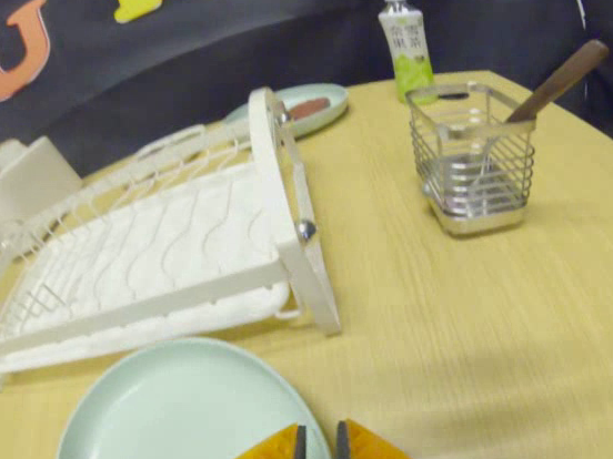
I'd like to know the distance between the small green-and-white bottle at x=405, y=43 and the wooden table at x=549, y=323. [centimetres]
42.0
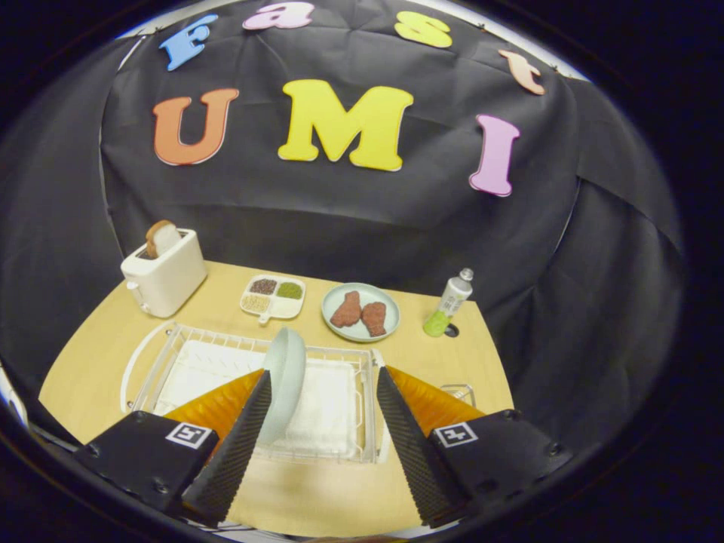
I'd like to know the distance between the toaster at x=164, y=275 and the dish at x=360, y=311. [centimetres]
46.3
